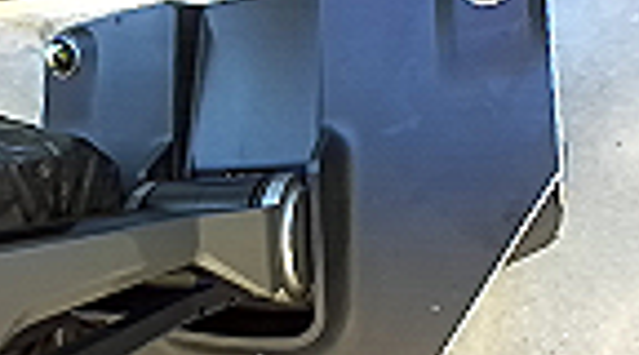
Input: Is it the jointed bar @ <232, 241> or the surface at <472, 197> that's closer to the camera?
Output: Should be the jointed bar @ <232, 241>.
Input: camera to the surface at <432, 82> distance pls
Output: 408 mm.
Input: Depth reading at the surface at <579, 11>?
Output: About 609 mm.
